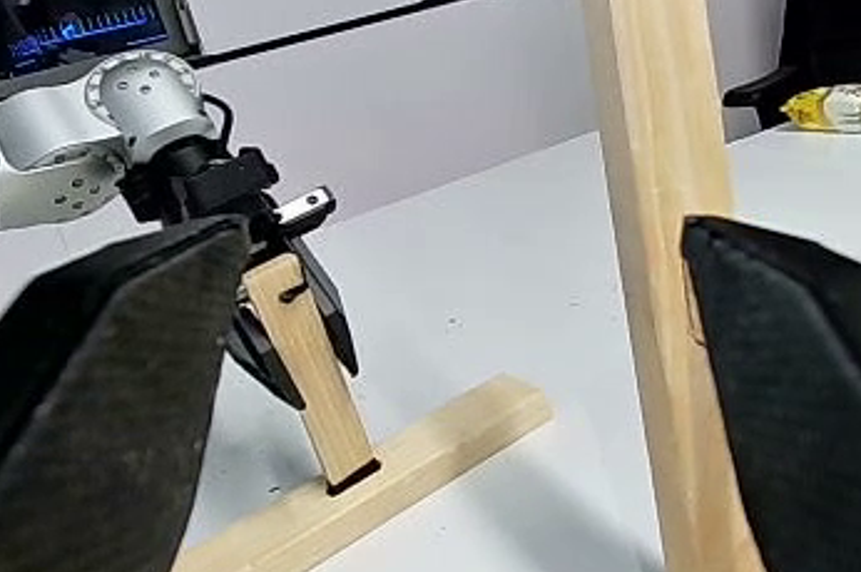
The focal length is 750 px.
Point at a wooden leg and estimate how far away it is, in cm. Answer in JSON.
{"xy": [274, 287], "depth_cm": 35.8}
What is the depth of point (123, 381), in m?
0.071
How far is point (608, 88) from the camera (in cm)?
23.4
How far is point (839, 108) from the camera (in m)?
0.760
